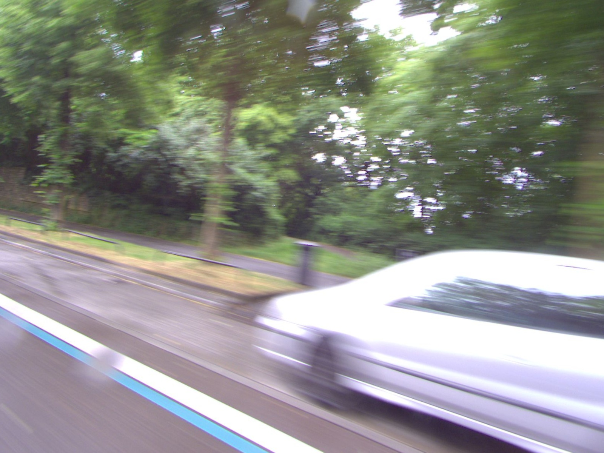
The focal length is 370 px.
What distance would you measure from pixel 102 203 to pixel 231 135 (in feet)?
52.3

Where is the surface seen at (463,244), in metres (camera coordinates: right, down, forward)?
(6.09, 0.66, 13.71)

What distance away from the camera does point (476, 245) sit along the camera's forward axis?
13.3 metres

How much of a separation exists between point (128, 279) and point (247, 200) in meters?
8.49

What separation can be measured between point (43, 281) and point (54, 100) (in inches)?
488

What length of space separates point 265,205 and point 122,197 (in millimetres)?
10481

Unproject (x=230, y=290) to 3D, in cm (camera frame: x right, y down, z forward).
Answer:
(-144, 125, 758)

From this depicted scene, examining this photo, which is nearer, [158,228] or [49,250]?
[49,250]

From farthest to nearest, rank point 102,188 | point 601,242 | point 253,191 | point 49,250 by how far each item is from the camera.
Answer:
point 102,188, point 253,191, point 49,250, point 601,242

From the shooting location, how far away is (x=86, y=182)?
84.9 ft

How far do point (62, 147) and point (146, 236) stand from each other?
5.82m

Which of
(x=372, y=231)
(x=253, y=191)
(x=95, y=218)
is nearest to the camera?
(x=253, y=191)

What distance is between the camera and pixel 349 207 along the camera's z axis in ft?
77.8

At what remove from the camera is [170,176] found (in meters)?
18.5

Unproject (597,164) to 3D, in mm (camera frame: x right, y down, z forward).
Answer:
(4210, -850, 5091)

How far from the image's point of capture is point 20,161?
103 feet

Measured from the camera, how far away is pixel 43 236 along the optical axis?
42.1 feet

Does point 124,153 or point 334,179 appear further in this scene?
point 334,179

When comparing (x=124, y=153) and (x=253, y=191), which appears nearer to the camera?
(x=253, y=191)

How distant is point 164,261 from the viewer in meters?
10.1

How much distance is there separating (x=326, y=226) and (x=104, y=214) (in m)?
12.7

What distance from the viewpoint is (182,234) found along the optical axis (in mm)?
17702

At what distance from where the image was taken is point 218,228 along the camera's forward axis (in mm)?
9551
